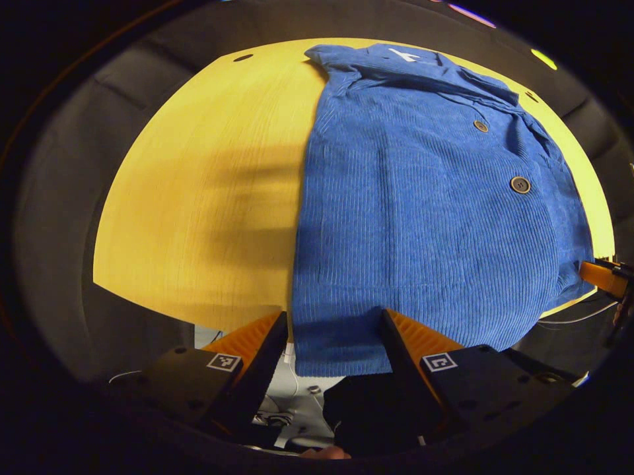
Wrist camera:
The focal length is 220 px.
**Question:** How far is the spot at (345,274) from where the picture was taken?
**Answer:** 15.0 centimetres

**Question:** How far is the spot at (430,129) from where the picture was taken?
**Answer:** 17.7 centimetres

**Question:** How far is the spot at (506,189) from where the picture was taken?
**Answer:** 12.7 centimetres

